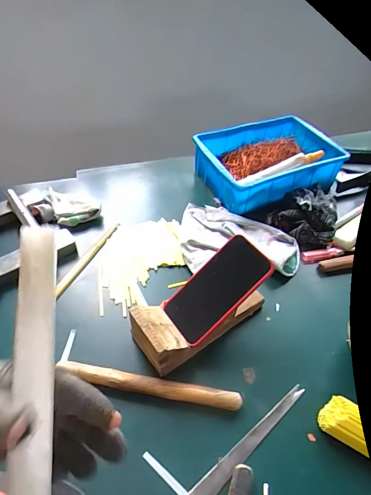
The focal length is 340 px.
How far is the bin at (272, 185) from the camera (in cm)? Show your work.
Edges: (200, 178), (343, 149)
Actual size across the view: about 33.5 cm
Size in the image = sqrt((343 - 200)^2 + (178 - 149)^2) = 146 px
Depth = focal length * actual size / size in the image = 340 * 33.5 / 146 = 78.0 cm
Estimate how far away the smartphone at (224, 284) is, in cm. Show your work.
Edges: (176, 328), (259, 250)
Actual size across the view: about 16.5 cm
Size in the image = sqrt((259 - 176)^2 + (328 - 250)^2) = 114 px
Depth = focal length * actual size / size in the image = 340 * 16.5 / 114 = 49.2 cm
